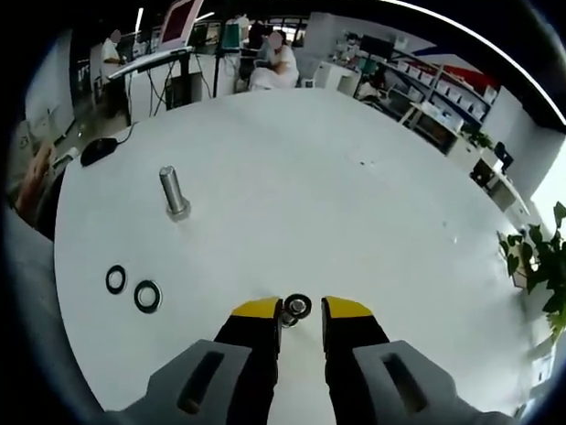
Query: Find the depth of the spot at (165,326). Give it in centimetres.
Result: 13.6 centimetres.
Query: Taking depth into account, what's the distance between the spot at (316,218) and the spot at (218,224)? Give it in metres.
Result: 0.126 metres.
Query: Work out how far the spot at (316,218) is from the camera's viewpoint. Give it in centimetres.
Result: 25.3 centimetres.
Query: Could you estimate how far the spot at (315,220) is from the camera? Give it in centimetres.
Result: 25.1 centimetres.
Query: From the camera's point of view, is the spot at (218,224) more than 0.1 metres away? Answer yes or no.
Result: Yes.
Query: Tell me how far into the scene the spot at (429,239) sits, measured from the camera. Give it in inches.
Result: 10.3 inches.
